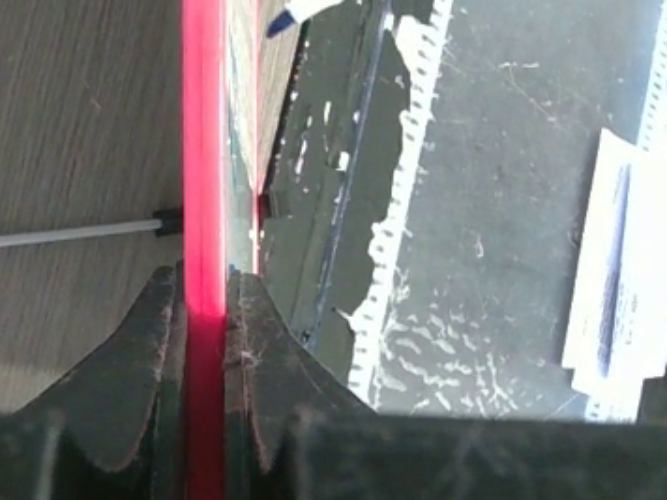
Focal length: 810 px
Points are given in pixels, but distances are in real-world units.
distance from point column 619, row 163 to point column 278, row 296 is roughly 43.9 cm
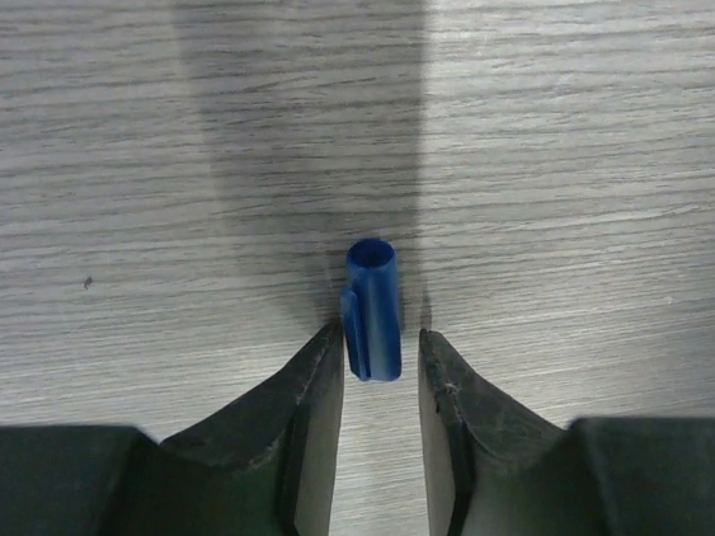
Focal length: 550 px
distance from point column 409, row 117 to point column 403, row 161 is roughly 1.0 cm
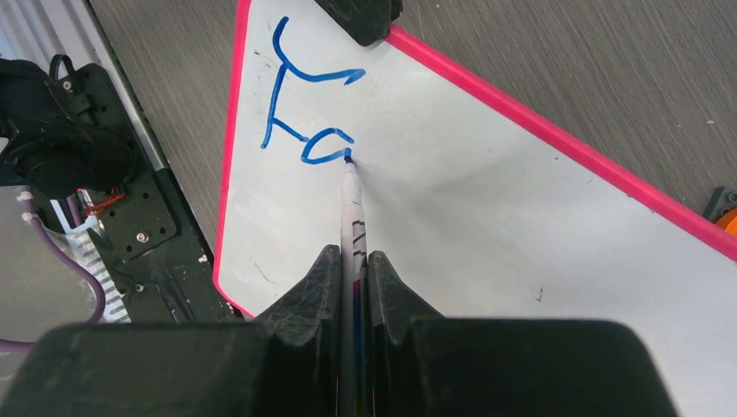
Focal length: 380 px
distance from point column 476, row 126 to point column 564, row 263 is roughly 7.2 cm
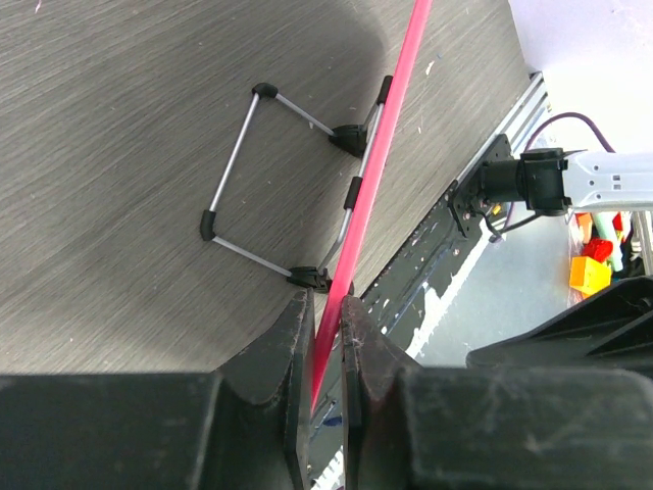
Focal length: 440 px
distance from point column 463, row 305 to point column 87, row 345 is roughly 50.8 cm
